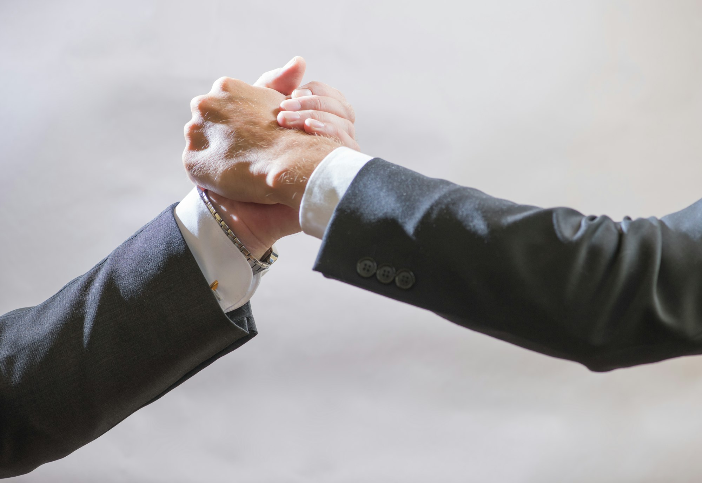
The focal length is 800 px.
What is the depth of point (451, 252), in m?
0.413
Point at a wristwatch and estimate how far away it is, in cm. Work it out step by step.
Position in the image: (237, 242)
Opposite edges: (197, 188), (267, 268)
Span in the image = sqrt((267 - 197)**2 + (268 - 188)**2) = 106 px
True span ~ 7.9 cm
Distance = focal length * true span / span in the image = 800 * 7.9 / 106 = 59.6 cm
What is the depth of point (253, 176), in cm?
53.9
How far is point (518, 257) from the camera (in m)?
0.408
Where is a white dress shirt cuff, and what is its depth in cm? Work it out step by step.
Position in the image: (216, 252)
Opposite edges: (182, 199), (245, 302)
Span in the image = sqrt((245 - 182)**2 + (302 - 199)**2) = 121 px
True span ~ 8.6 cm
Distance = focal length * true span / span in the image = 800 * 8.6 / 121 = 56.9 cm
